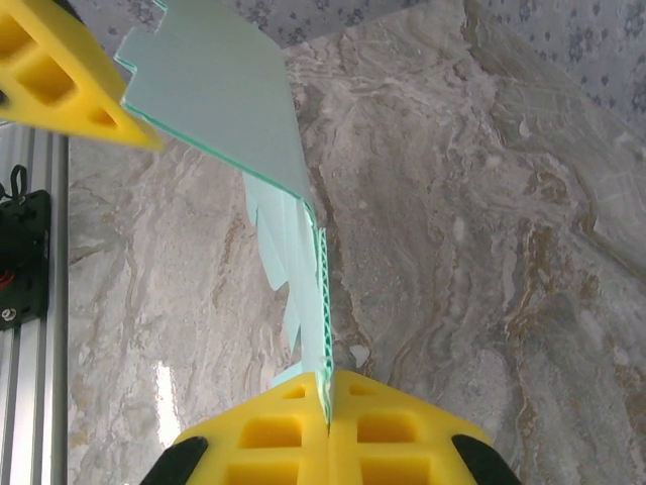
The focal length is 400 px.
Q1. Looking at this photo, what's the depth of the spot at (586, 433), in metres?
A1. 0.325 m.

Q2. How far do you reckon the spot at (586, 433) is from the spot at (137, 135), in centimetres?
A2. 39.4 cm.

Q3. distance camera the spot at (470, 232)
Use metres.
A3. 0.437 m.

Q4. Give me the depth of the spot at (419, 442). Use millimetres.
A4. 65 mm.

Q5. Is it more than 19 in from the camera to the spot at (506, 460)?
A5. No.

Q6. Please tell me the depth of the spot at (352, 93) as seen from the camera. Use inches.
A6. 23.0 in.

